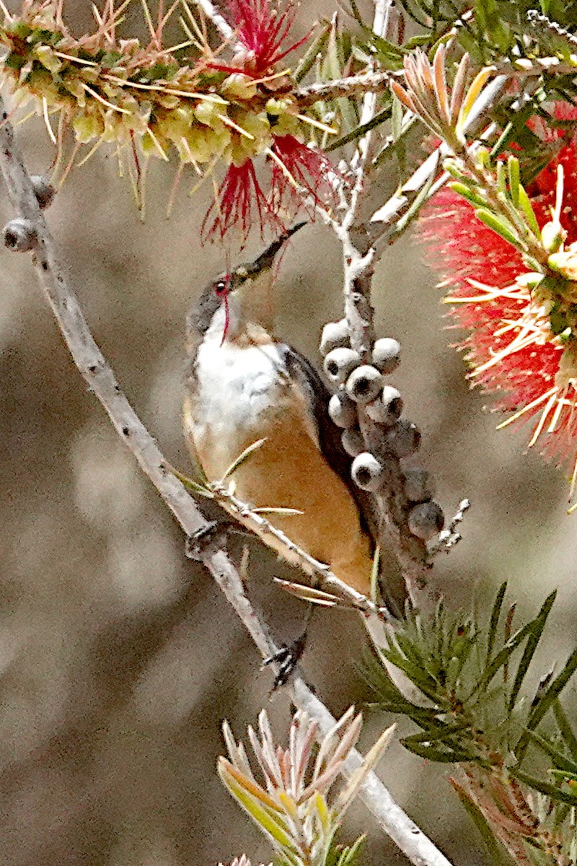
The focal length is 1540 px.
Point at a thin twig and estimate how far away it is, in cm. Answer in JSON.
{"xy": [295, 551], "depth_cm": 40.1}
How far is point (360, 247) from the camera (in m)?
0.40
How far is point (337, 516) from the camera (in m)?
0.55
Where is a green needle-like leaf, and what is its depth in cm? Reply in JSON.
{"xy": [531, 646], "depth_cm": 36.6}
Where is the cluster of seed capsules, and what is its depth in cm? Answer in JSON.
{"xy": [386, 428], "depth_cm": 39.7}
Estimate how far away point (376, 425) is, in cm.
39.7
